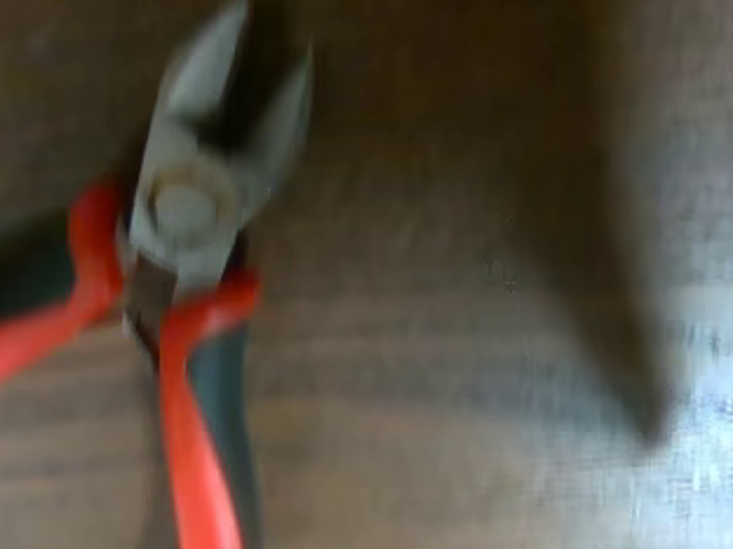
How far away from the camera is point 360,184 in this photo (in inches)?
3.71

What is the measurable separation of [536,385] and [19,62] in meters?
0.077

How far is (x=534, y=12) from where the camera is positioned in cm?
8.5

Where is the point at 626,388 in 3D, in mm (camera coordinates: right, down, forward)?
(36, 16, 104)

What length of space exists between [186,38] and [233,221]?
21 mm

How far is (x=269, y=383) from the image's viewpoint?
107 mm

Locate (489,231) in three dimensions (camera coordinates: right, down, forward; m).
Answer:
(0.015, -0.005, 0.096)

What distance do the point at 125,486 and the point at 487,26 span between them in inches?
3.32

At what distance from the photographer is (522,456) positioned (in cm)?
11.0

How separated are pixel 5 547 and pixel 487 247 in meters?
0.093

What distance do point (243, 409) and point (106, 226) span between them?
3.3 cm

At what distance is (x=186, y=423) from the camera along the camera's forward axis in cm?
9.6

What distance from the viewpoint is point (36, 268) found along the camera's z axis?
98 millimetres

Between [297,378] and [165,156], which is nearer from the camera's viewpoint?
[165,156]

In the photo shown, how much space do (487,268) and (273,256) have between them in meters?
0.027

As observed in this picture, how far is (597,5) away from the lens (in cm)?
8.5

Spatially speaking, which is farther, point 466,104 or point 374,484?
point 374,484

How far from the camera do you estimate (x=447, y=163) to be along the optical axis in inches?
3.65

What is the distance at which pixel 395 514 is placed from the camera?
0.116 meters

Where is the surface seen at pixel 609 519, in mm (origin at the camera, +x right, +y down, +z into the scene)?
(37, 37, 114)

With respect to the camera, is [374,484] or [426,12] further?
[374,484]
